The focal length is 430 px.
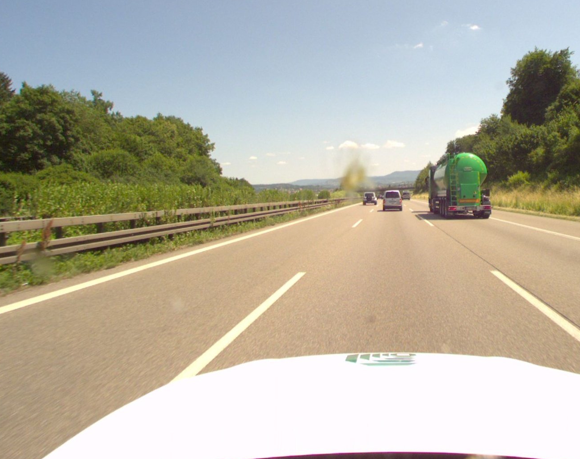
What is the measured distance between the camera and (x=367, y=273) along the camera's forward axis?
8256 millimetres

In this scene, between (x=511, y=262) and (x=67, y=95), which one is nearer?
(x=511, y=262)

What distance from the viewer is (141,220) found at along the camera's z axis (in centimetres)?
1354

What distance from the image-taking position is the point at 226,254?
1190 centimetres

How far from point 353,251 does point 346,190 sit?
67318mm

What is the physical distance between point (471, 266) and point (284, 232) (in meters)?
10.7

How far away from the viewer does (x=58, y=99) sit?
6367 cm

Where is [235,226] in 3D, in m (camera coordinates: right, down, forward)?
(-2.03, -0.16, 18.73)

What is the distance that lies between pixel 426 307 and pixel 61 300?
5404 mm

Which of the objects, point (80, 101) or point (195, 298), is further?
point (80, 101)

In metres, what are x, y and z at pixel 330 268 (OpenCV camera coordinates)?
(0.90, 0.77, 8.95)

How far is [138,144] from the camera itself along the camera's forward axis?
7926 centimetres

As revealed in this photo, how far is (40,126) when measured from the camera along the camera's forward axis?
61.3 m

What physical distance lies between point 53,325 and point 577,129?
1684 inches

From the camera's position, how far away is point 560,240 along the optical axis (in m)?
11.7

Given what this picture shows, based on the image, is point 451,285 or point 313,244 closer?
point 451,285

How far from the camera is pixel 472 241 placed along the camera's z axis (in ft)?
40.5

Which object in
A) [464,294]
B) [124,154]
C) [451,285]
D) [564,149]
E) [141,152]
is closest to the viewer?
[464,294]

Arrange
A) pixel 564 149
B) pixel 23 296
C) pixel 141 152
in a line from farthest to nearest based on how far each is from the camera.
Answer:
pixel 141 152, pixel 564 149, pixel 23 296

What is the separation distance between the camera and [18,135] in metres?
59.7

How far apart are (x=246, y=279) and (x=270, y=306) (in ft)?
7.19

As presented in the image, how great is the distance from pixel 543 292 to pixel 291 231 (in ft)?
43.7

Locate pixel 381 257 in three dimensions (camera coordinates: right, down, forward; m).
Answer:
(2.21, 0.65, 10.05)
